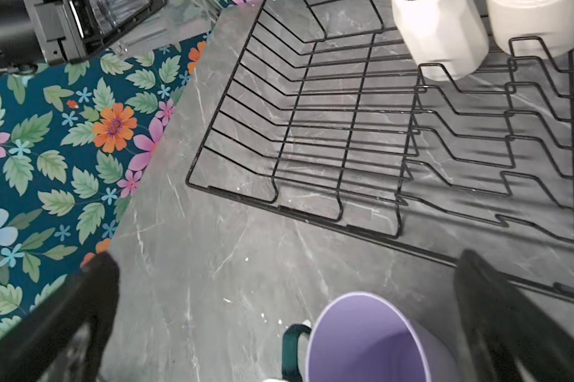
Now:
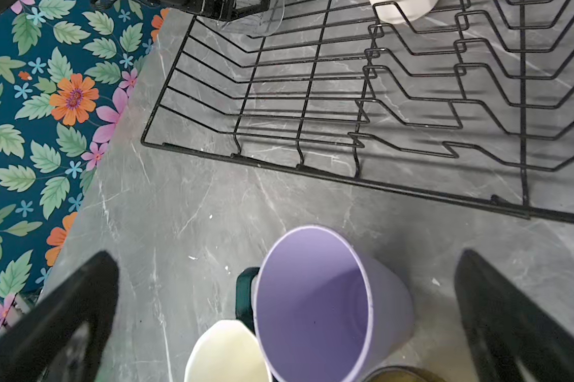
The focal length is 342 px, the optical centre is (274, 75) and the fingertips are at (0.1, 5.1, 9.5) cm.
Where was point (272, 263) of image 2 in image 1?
[325, 327]
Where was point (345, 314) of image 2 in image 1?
[390, 380]
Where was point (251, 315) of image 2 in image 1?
[300, 377]
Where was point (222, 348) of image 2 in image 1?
out of view
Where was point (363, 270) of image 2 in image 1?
[417, 341]
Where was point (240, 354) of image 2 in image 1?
out of view
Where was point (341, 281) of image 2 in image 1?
[385, 344]
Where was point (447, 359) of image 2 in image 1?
out of view
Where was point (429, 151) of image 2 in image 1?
[476, 217]
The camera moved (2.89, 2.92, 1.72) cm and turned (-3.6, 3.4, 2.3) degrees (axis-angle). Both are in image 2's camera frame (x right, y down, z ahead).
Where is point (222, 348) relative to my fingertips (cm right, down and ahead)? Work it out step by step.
Same point in image 1: out of view, so can't triangulate
Estimated depth ≈ 27.0 cm
Right of the camera ≈ -4.2 cm
Down from the camera ≈ 20.2 cm
Offset = (right, down, depth) − fingertips = (-4.2, 20.2, 27.0) − (0.1, 5.1, 9.5) = (-4.3, 15.1, 17.5) cm
Between the fingers? no
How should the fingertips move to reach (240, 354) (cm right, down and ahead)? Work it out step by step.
Same point in image 1: out of view, so can't triangulate
Estimated depth ≈ 27.2 cm
Right of the camera ≈ -2.8 cm
Down from the camera ≈ 20.8 cm
Offset = (right, down, depth) − fingertips = (-2.8, 20.8, 27.2) − (0.1, 5.1, 9.5) = (-2.9, 15.7, 17.7) cm
Between the fingers? no
